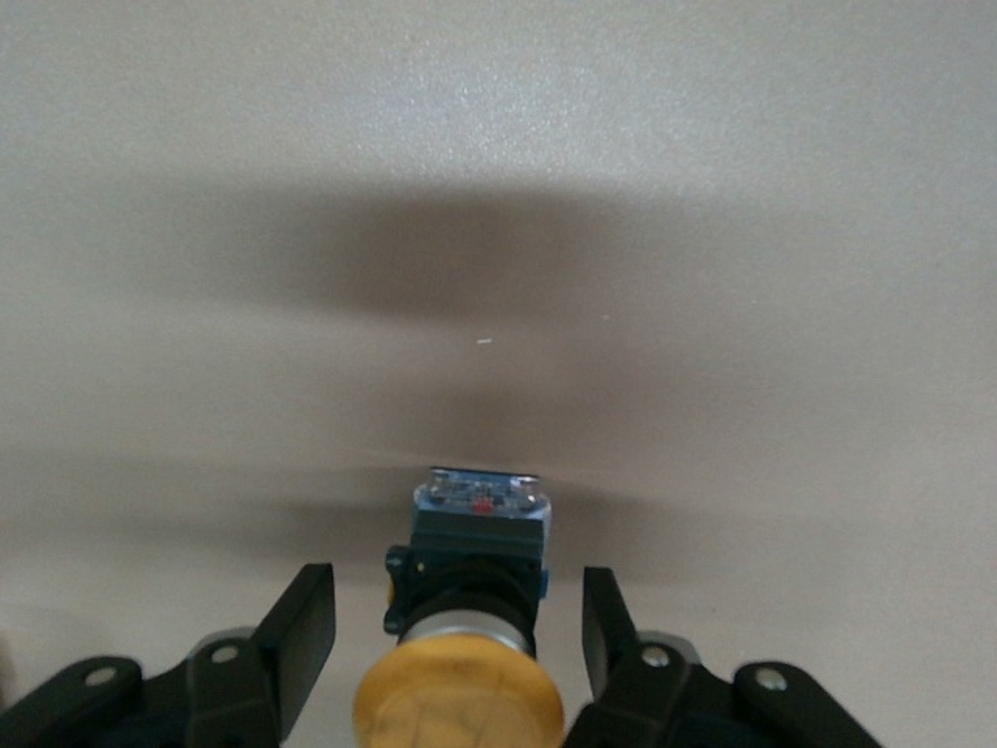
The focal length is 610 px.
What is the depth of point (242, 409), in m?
0.17
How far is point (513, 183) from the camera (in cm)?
15.2
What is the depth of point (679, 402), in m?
0.17
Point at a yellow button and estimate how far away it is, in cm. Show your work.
Pixel: (455, 709)
Edge pixels: (359, 690), (556, 690)
Size in the image = 556 − 359 = 197 px
True size ≈ 3.6 cm
Depth = focal length × true size ÷ size in the image = 610 × 3.6 ÷ 197 = 11.1 cm
